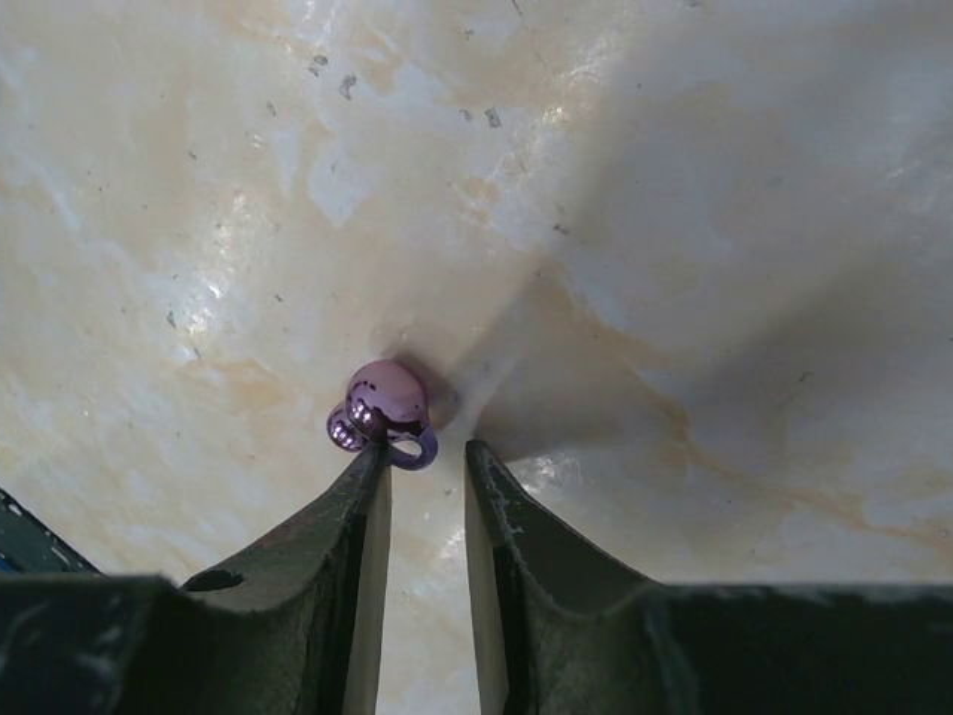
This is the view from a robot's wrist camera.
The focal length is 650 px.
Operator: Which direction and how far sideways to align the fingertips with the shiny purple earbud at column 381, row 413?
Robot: left: 10 millimeters
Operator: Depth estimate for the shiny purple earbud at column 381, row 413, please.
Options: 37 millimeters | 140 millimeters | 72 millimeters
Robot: 140 millimeters
